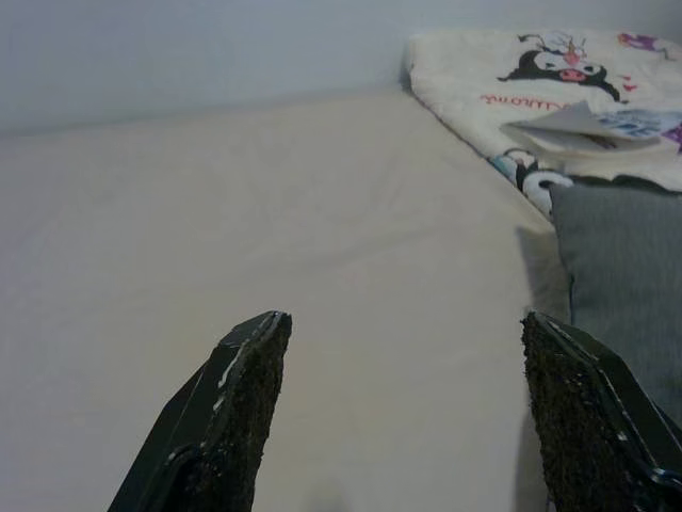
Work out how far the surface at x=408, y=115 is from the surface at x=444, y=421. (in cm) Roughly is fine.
58 cm
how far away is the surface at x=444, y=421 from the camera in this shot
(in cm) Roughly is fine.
33 cm
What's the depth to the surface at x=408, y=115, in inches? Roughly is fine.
30 in
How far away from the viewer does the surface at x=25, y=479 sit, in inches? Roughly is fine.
11 in
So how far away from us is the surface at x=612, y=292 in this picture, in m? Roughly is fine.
0.32 m
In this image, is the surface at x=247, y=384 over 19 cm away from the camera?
no
